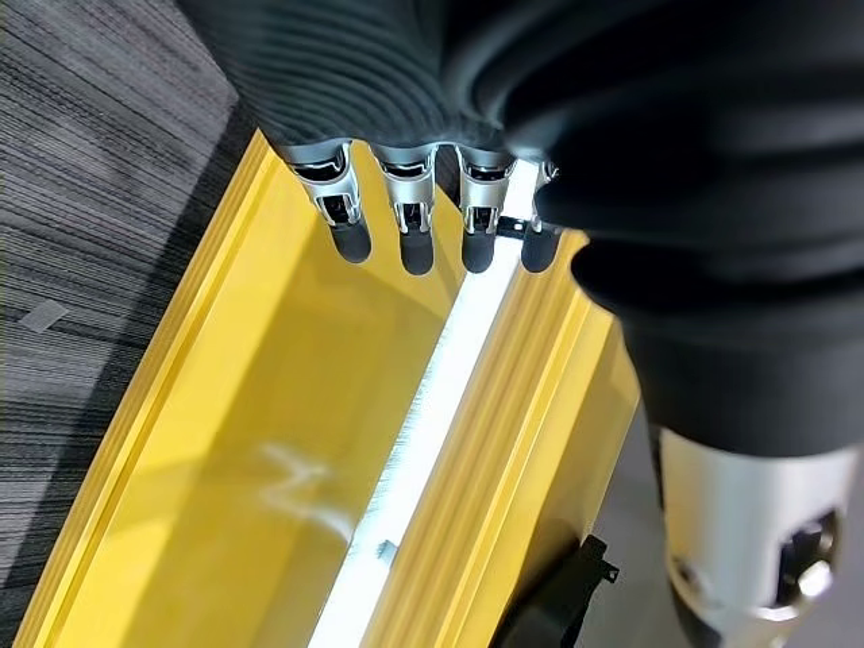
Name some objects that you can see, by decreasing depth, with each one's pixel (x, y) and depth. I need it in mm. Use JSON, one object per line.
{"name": "yellow plastic crate", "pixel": [223, 498], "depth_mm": 468}
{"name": "black plastic part", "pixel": [477, 249], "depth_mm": 177}
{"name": "black plastic part", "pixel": [416, 249], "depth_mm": 175}
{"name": "black plastic part", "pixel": [539, 249], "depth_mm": 163}
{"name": "black plastic part", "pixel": [354, 242], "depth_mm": 161}

